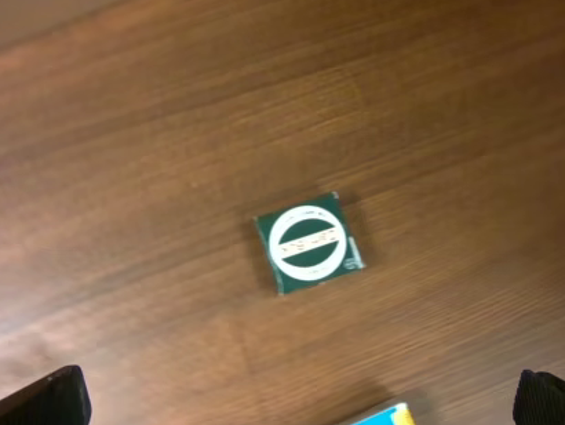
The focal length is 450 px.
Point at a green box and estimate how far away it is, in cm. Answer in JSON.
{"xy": [309, 242], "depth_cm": 33.3}
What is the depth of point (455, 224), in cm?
36.5
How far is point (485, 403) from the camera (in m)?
0.341
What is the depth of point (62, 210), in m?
0.364
